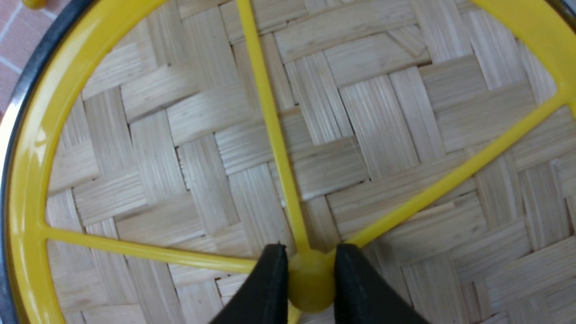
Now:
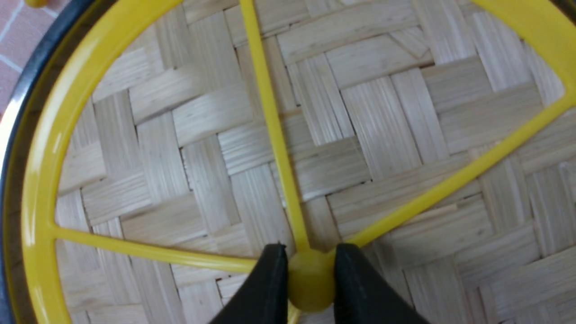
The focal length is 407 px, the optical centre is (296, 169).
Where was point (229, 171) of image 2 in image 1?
[227, 170]
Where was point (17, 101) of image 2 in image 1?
[17, 102]
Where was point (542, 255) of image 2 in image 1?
[532, 249]
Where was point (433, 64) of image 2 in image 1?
[430, 62]
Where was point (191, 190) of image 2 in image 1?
[187, 189]
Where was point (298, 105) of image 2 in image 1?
[296, 104]
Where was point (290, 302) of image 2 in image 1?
on the gripper
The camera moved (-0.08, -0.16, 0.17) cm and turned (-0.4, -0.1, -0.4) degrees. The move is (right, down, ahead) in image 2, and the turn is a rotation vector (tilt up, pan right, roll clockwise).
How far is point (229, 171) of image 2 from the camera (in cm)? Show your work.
In image 1: (227, 170)
Lens distortion: small
Corrected for the turn = (227, 170) rotated by (0.4, 0.1, 0.4) degrees = (228, 167)
Shift in y = 167 - 171 = -4 px, too small to triangulate
Depth ≈ 13.7 cm
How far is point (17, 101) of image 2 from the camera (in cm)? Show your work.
In image 1: (17, 102)
Lens distortion: small
Corrected for the turn = (17, 102) rotated by (0.4, 0.1, 0.4) degrees = (18, 97)
Shift in y = 97 - 101 = -4 px, too small to triangulate
Depth ≈ 15.5 cm
